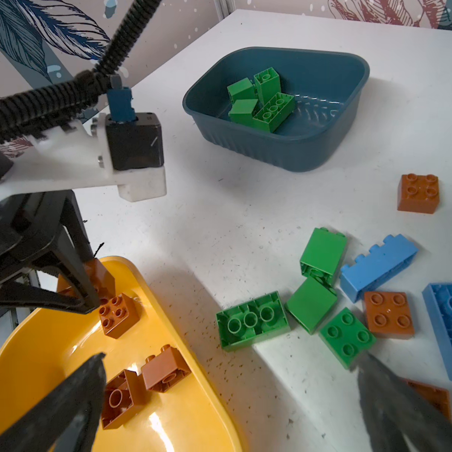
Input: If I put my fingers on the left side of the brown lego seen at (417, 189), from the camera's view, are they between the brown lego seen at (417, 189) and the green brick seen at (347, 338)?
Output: yes
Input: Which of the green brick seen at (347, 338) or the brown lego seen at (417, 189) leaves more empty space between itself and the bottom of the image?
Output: the brown lego
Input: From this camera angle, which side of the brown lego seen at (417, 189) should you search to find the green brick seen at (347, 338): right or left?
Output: left
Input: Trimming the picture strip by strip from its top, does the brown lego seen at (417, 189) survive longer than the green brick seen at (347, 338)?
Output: no
